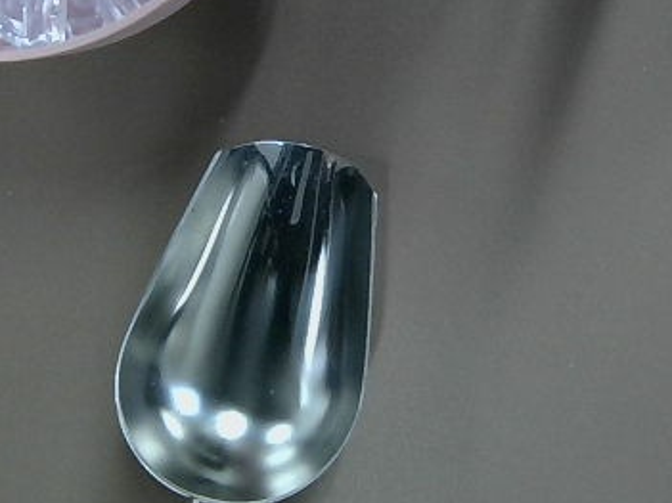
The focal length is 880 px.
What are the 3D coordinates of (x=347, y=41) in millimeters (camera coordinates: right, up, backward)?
(5, 92, -382)

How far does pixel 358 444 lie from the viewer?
1.293ft

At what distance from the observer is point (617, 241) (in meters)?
0.38

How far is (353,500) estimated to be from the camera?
39.6 centimetres

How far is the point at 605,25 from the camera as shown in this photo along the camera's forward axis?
0.37 meters

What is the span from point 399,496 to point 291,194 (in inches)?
5.58

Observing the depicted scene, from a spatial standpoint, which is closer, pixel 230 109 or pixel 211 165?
pixel 211 165

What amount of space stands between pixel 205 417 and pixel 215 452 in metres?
0.01

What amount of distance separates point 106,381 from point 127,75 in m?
0.14

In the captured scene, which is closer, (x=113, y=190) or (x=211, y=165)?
(x=211, y=165)

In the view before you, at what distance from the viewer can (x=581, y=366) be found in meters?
0.38

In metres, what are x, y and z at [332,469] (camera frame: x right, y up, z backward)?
(-0.001, -0.096, -0.396)

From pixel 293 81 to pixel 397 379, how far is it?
0.455ft

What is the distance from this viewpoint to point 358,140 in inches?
15.14

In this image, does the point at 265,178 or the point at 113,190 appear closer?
the point at 265,178

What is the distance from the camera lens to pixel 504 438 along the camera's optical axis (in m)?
0.39

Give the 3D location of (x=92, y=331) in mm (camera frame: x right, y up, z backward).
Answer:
(-108, -35, -402)

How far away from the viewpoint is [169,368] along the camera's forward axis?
1.191ft

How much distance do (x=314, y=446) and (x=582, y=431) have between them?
0.12 meters

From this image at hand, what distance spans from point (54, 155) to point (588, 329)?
247 mm

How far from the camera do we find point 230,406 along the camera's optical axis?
370mm
